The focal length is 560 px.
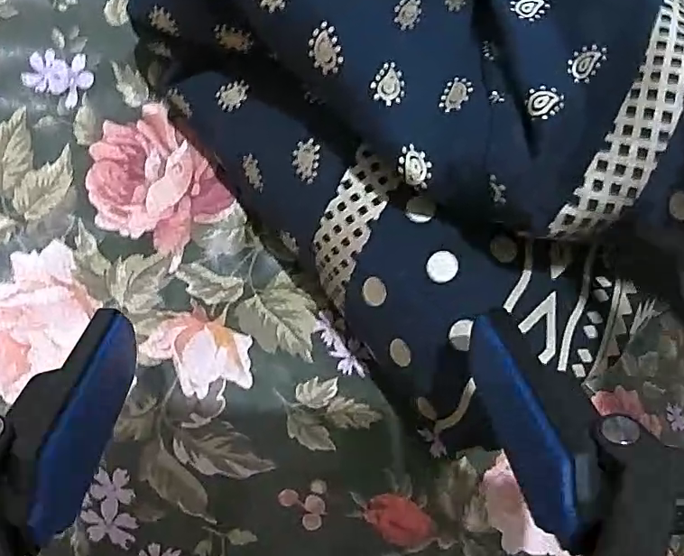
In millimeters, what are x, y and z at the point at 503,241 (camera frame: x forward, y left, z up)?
(144, -43, 9)

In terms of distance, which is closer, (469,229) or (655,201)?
(655,201)

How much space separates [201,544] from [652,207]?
14.7cm

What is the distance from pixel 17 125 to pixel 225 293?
9.9 cm

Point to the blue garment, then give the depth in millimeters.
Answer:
[418, 80], 129 millimeters

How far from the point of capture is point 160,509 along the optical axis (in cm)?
14.5

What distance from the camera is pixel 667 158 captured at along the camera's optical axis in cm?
11.0

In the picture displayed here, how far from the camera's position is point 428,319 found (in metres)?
0.147

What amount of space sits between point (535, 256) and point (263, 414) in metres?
0.094

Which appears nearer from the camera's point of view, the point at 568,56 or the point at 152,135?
the point at 568,56

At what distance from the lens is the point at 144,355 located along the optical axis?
17.0cm

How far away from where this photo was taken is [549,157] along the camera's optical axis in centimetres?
11.8

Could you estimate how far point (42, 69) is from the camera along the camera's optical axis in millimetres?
178

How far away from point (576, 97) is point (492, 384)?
0.219 ft

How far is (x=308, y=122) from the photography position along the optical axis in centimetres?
15.6

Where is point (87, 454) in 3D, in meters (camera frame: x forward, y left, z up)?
(0.084, 0.042, -0.032)

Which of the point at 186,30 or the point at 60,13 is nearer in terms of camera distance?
the point at 186,30

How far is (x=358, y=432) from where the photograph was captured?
172 mm
